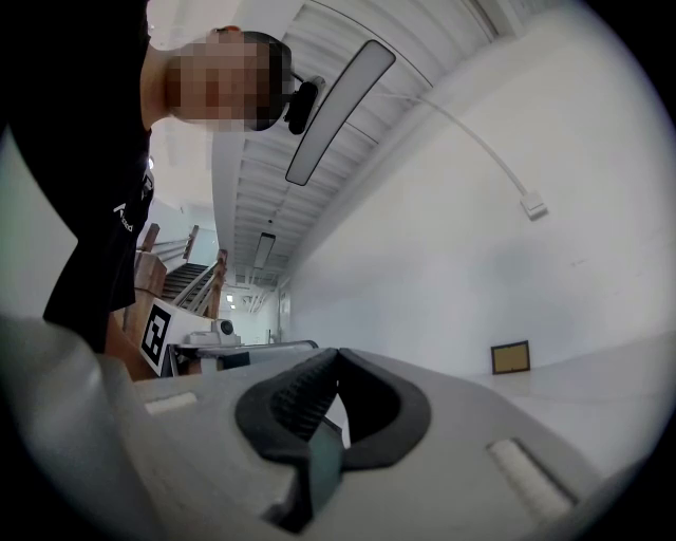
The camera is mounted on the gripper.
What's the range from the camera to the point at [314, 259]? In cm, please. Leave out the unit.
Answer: 253.0
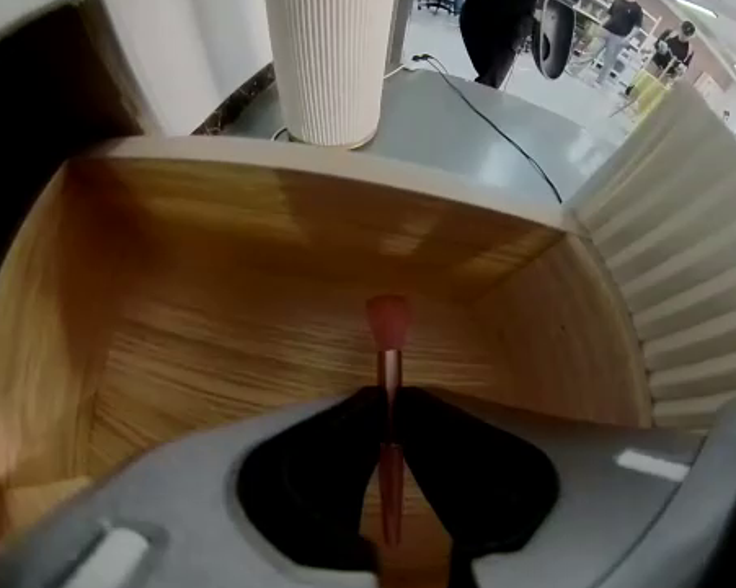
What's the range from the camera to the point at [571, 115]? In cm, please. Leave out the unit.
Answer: 170.3
